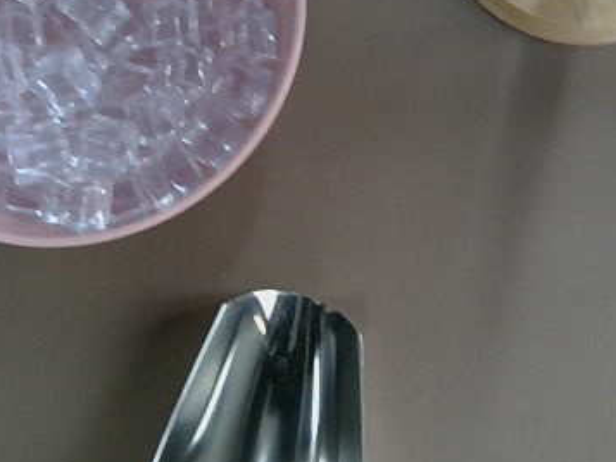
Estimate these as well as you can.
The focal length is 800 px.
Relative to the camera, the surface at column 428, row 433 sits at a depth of 15.9 in.
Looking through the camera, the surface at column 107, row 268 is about 16.1 in away.
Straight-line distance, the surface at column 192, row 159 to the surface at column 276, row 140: 3.0 in.
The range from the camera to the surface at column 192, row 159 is 13.7 in.
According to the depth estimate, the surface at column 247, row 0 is 14.6 in from the camera.
